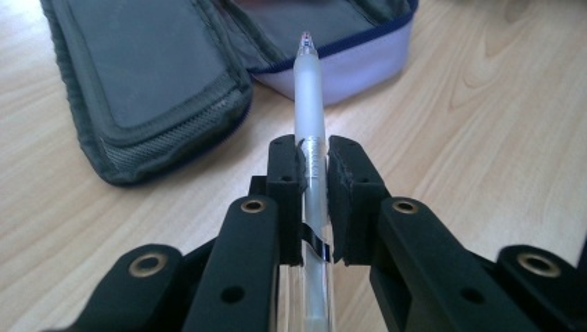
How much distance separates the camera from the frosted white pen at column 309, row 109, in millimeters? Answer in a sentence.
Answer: In this image, the depth of the frosted white pen at column 309, row 109 is roughly 102 millimeters.
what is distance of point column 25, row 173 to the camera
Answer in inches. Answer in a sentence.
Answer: From where the picture was taken, point column 25, row 173 is about 6.8 inches away.
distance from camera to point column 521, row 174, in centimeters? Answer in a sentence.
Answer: From where the picture was taken, point column 521, row 174 is about 19.0 centimeters away.
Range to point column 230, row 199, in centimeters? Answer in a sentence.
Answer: Seen from the camera, point column 230, row 199 lies at a depth of 17.1 centimeters.
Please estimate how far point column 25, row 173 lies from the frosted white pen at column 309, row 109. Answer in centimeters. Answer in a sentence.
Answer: In the real scene, point column 25, row 173 and the frosted white pen at column 309, row 109 are separated by 17.6 centimeters, point to point.
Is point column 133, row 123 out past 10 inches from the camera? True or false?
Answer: false
